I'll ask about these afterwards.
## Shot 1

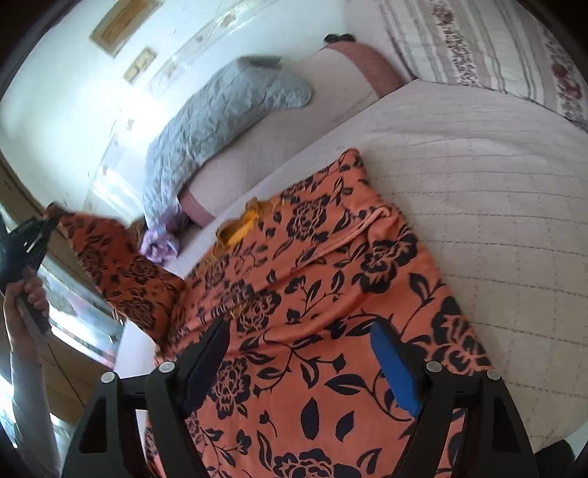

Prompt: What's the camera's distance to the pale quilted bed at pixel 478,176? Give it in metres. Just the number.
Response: 0.175

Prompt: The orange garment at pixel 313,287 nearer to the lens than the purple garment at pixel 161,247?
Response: yes

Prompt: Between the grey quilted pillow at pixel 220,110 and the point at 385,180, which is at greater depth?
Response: grey quilted pillow at pixel 220,110

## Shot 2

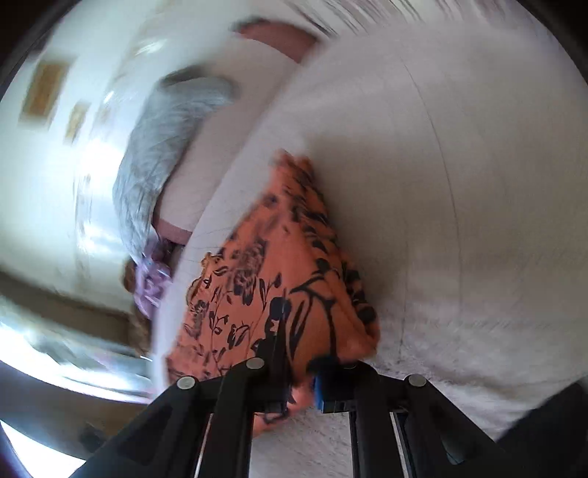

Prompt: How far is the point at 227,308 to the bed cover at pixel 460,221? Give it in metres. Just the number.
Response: 0.240

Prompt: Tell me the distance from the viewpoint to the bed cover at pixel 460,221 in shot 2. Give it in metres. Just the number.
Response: 0.107

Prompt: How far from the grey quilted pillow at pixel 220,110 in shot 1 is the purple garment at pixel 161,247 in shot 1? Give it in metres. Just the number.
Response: 0.466

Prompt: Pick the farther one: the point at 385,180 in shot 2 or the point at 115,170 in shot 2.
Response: point at 115,170 in shot 2

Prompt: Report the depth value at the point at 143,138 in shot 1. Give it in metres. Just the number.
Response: 0.715

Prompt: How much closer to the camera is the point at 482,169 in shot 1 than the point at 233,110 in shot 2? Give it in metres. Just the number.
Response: 0.318

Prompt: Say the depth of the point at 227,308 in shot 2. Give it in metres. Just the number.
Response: 0.250

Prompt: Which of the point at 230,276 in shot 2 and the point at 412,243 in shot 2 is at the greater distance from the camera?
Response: point at 230,276 in shot 2

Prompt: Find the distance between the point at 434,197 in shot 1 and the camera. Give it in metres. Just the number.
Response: 0.203

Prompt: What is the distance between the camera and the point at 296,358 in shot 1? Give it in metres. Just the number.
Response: 0.185

